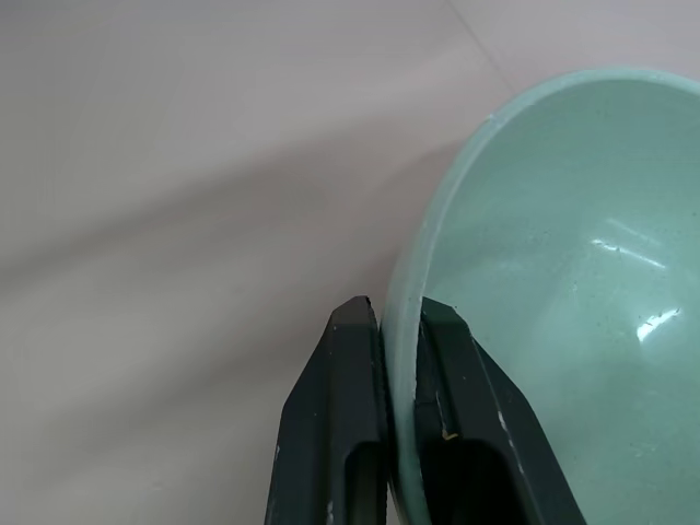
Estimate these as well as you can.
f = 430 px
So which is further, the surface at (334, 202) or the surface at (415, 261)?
surface at (334, 202)

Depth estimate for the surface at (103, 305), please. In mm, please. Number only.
106

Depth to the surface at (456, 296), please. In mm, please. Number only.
114

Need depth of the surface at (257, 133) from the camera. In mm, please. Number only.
134

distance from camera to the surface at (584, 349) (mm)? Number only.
129

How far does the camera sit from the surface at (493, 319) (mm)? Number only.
120

